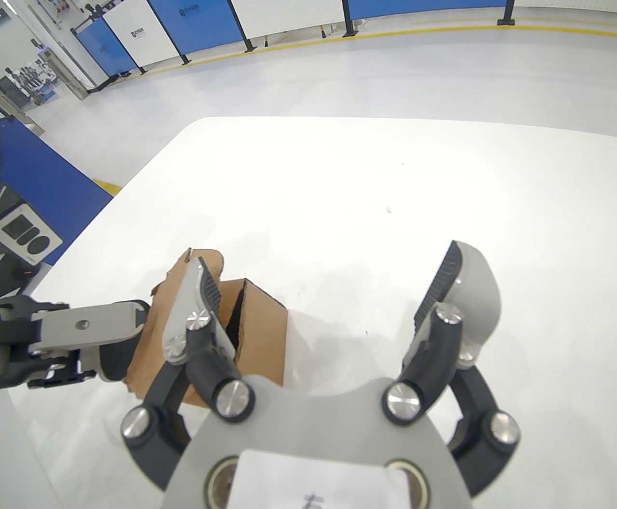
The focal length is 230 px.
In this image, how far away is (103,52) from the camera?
13.610 ft

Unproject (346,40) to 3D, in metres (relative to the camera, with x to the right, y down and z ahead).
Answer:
(0.289, -2.314, 2.504)

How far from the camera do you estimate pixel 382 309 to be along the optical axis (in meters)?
0.216

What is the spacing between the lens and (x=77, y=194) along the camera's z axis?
0.997 meters

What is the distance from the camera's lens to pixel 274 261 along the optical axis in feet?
0.888

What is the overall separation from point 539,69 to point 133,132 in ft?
12.782

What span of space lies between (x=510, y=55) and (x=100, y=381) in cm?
266.1

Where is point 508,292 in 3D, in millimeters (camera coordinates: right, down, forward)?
(164, 42, 200)

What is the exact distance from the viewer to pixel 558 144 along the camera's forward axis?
0.272m

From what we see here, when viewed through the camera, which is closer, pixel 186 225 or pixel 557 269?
pixel 557 269

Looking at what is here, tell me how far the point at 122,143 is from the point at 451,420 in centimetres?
358.8

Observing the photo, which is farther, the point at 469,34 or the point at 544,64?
the point at 469,34

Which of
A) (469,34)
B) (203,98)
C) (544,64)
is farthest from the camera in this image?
(203,98)

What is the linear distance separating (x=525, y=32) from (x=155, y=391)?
3.028 m

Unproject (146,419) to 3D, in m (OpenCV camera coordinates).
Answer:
(-0.051, 0.051, 0.061)

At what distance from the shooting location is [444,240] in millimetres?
240

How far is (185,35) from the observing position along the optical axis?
340.5 cm

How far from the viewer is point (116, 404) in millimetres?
219

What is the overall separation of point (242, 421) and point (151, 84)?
5.330 meters

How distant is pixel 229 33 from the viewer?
10.432 ft

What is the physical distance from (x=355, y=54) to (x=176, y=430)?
292.8 cm

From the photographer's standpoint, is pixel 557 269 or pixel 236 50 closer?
pixel 557 269

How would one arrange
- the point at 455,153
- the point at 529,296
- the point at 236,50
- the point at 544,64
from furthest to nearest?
the point at 236,50, the point at 544,64, the point at 455,153, the point at 529,296
